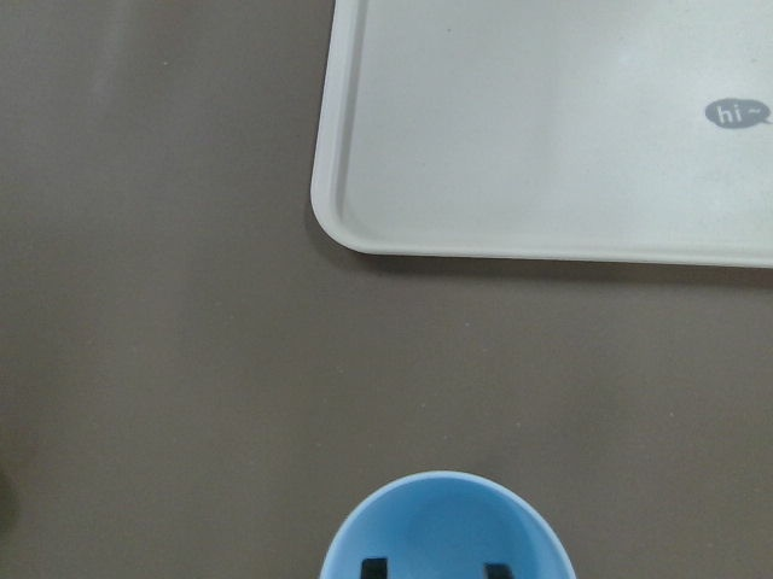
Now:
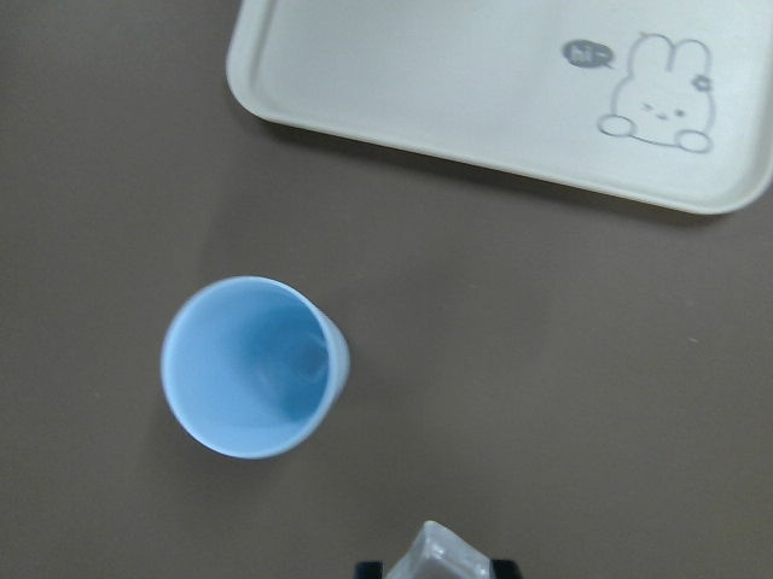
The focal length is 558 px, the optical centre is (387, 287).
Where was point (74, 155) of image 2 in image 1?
[138, 329]
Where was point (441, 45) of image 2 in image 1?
[556, 133]
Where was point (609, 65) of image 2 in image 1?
[767, 121]
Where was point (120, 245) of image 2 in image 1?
[206, 432]
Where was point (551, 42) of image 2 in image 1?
[691, 107]
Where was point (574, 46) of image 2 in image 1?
[719, 107]
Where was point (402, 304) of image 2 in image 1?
[585, 456]
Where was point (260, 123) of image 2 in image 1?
[355, 256]
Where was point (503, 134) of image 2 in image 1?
[660, 221]
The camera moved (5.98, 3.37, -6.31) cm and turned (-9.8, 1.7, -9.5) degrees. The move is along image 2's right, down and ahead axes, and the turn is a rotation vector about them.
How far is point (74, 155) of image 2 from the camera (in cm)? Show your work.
Match in image 1: (138, 329)
Lens distortion: small
Corrected for the turn = (138, 329) rotated by (9.8, -1.7, 9.5) degrees = (120, 190)
Shift in x = 120 - 74 = 46 px
Pixels from centre = 120 - 387 = -267 px
Depth = (focal length * move right - pixels from centre * move ahead) / shift = (558 * 5.98 - (-267) * (-6.31)) / 46 = (3336.84 - 1684.77) / 46 = 1652.07 / 46 = 35.9 cm
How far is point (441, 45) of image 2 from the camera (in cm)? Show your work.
Match in image 1: (556, 133)
Lens distortion: small
Corrected for the turn = (556, 133) rotated by (9.8, -1.7, 9.5) degrees = (580, 58)
Shift in x = 580 - 441 = 139 px
Pixels from centre = 580 - 387 = 193 px
Depth = (focal length * move right - pixels from centre * move ahead) / shift = (558 * 5.98 - 193 * (-6.31)) / 139 = (3336.84 - (-1217.83)) / 139 = 4554.67 / 139 = 32.8 cm
